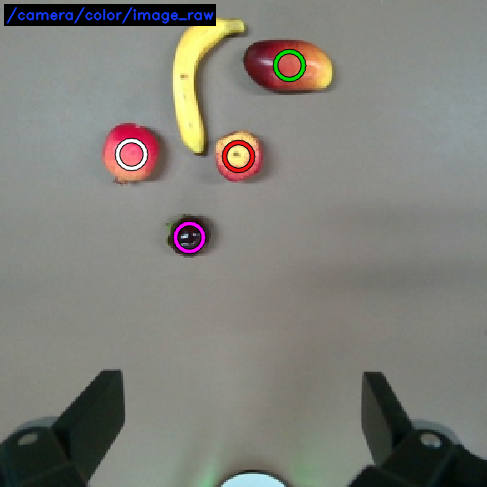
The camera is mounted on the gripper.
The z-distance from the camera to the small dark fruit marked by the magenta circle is 586 millimetres.
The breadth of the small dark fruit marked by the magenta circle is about 62 millimetres.
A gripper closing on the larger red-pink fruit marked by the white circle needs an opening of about 71 millimetres.
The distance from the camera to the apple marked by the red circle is 547 millimetres.
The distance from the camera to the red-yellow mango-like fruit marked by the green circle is 533 millimetres.
